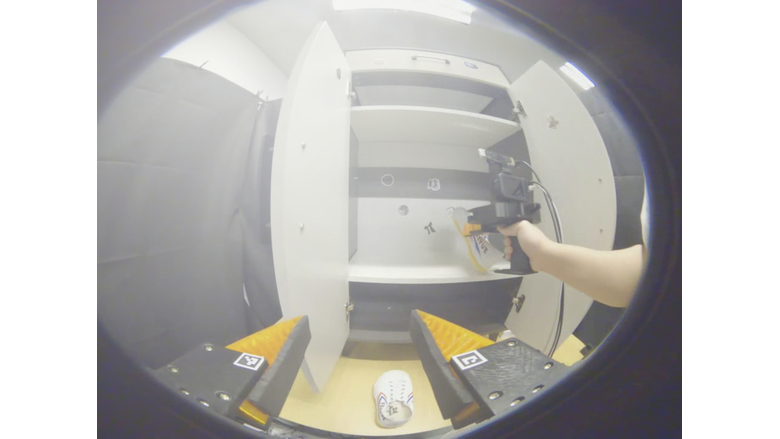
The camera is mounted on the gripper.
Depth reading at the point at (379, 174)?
Measured from the camera, the point at (379, 174) is 0.649 m away.

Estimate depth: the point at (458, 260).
From the lens, the point at (458, 260) is about 0.554 m away.

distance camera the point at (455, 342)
From where the picture was taken, the point at (455, 342) is about 0.094 m away.

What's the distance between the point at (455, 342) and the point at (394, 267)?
Straight-line distance, the point at (455, 342) to the point at (394, 267): 0.370 m.

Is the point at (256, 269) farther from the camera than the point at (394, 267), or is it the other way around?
As for the point at (256, 269) and the point at (394, 267), the farther away is the point at (256, 269).

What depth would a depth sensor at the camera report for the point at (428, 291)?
In this image, the depth of the point at (428, 291) is roughly 0.678 m.

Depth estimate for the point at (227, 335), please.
The distance from the camera to the point at (227, 335) is 0.523 m.

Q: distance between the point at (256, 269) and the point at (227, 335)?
The 3D distance between the point at (256, 269) and the point at (227, 335) comes to 0.456 m.

